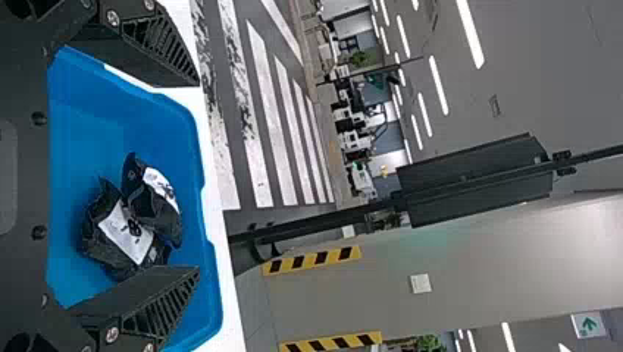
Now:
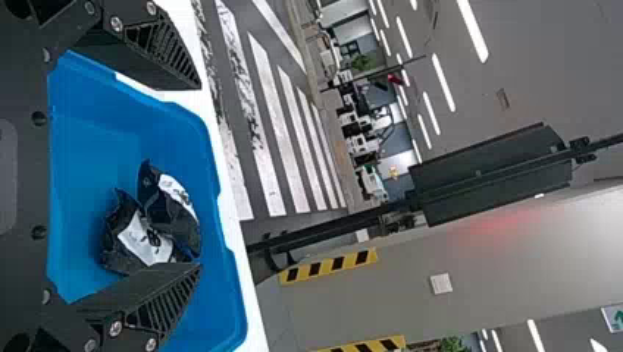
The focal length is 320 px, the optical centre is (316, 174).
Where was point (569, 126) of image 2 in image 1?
[555, 137]
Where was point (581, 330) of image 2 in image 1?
[549, 334]
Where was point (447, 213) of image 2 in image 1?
[431, 215]
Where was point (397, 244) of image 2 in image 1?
[380, 242]
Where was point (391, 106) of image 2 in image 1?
[386, 104]
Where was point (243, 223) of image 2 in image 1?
[229, 213]
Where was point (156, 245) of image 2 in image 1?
[136, 235]
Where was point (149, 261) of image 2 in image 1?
[129, 251]
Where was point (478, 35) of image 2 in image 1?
[475, 41]
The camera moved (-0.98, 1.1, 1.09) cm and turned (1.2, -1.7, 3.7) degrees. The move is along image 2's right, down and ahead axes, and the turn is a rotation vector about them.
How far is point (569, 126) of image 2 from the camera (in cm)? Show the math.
In image 1: (555, 137)
Lens distortion: small
With the camera's turn undone = (555, 137) rotated by (-1.2, 1.7, -3.7) degrees = (567, 127)
Disparity in x = 567 - 569 = -2 px, too small to triangulate
Estimated depth ~ 289.6 cm
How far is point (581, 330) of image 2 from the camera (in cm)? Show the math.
In image 1: (549, 334)
Lens distortion: small
With the camera's turn undone = (549, 334) rotated by (-1.2, 1.7, -3.7) degrees = (577, 330)
Disparity in x = 577 - 581 = -4 px, too small to triangulate
Estimated depth ~ 337.5 cm
